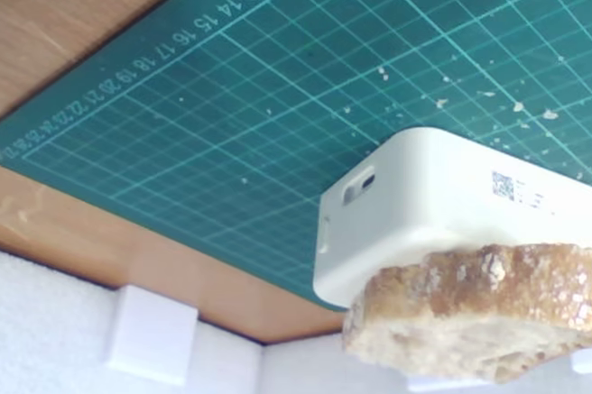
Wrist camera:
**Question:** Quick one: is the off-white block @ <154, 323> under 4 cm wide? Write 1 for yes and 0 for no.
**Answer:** 0

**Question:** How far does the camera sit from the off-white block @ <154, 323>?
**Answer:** I'd say 60.7 cm.

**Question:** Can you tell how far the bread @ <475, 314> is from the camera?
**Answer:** I'd say 29.2 cm.

